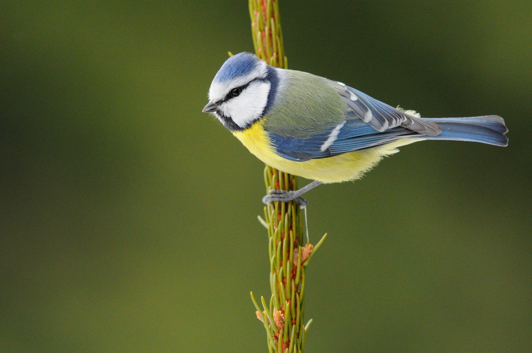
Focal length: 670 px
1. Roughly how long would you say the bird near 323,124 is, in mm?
114 mm end to end.
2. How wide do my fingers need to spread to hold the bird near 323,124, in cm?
Looks like 4.9 cm.
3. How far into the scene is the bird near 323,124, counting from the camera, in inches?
The bird near 323,124 sits about 9.9 in away.
